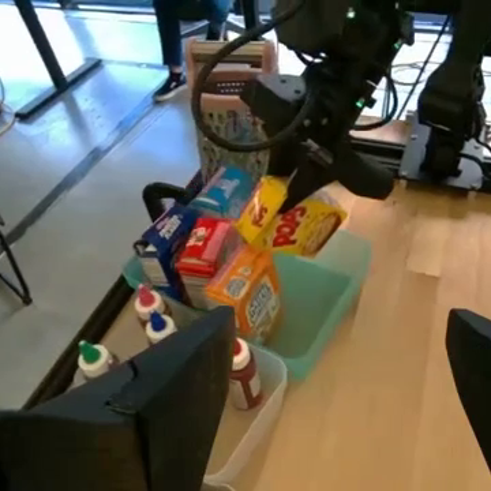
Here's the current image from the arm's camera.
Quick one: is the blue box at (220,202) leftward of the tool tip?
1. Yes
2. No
1.
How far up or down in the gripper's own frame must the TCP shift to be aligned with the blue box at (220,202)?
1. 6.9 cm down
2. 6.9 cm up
1.
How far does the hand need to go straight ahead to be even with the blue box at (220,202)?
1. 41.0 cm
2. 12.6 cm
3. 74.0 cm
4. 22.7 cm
1.
